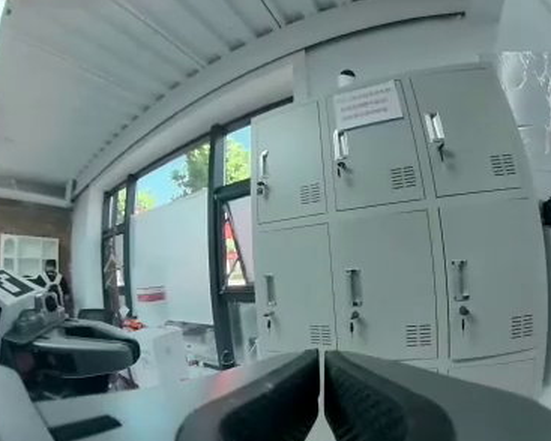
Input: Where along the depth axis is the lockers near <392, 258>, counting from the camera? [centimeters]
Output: 56.9 cm
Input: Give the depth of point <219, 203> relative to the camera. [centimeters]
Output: 199.2 cm
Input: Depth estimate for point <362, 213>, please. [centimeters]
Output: 63.6 cm
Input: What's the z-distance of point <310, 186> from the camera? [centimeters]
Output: 74.5 cm
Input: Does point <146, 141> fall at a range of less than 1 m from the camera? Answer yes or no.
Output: no
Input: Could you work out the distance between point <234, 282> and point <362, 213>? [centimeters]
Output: 145.4 cm
